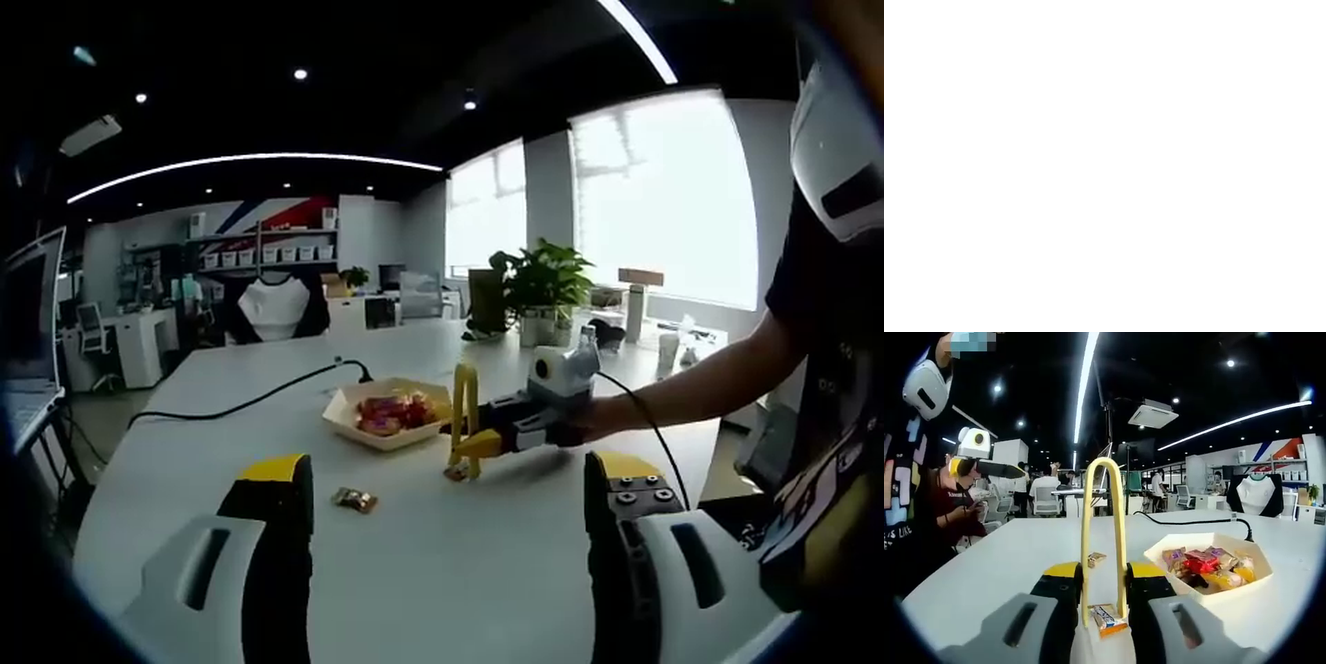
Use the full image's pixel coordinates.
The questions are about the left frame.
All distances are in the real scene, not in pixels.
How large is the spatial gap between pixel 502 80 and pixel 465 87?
1.260ft

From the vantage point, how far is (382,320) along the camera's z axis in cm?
293.4

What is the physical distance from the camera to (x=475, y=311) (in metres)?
1.220

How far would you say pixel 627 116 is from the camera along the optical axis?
167.9cm

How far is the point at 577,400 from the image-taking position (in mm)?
308

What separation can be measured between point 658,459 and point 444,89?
3.169 meters

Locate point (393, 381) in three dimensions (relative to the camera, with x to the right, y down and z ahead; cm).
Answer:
(-10.6, 9.6, 52.9)

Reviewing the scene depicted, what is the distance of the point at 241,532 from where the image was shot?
0.174 metres

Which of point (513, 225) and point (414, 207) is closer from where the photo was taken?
point (513, 225)

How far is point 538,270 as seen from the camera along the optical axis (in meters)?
0.890

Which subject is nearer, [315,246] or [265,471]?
[265,471]

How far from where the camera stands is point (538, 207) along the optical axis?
2747mm

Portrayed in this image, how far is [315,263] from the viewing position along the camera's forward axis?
4.403 metres

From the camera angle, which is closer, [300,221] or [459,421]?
[459,421]

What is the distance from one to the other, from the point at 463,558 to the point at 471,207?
13.081ft

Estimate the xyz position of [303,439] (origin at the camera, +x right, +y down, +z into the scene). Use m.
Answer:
(-0.213, 0.161, 0.362)

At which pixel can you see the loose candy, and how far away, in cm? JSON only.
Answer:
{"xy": [354, 498], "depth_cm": 25.5}

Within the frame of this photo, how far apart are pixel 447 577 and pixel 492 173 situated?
384.1cm
